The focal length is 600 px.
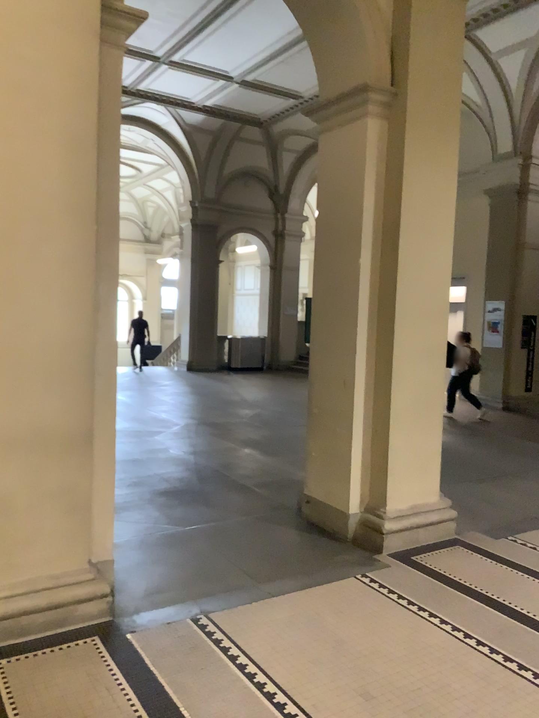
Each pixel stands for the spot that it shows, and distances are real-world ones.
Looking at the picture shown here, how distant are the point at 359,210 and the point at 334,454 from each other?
72.0 inches

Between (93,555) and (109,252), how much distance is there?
5.53ft

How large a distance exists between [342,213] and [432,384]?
1.43 m

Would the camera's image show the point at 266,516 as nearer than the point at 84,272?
No

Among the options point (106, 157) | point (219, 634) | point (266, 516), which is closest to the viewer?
point (219, 634)

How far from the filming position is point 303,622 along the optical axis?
3.11 m

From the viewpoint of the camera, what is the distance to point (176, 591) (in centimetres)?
343

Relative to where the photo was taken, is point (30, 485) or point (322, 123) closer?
point (30, 485)

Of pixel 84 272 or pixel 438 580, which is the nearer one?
pixel 84 272

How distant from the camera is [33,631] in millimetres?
2934

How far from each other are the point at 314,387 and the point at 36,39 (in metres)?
2.98

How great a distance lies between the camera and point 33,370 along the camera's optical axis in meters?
2.94

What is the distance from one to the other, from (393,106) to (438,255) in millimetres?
1090

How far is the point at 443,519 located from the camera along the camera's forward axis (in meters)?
4.50

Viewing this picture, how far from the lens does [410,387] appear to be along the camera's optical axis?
4.32 meters

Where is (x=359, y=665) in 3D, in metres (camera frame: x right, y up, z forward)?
(0.42, -1.45, 2.77)

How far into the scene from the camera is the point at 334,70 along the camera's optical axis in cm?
438

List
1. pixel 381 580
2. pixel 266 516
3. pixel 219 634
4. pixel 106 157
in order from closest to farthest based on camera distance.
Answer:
pixel 219 634, pixel 106 157, pixel 381 580, pixel 266 516

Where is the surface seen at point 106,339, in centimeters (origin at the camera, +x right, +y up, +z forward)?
(-91, 7, 337)

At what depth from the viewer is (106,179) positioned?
3.23 meters

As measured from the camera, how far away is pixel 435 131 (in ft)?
14.1

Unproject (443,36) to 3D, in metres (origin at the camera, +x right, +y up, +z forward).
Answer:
(1.23, 2.22, 4.22)

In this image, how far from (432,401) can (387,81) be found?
7.51 feet
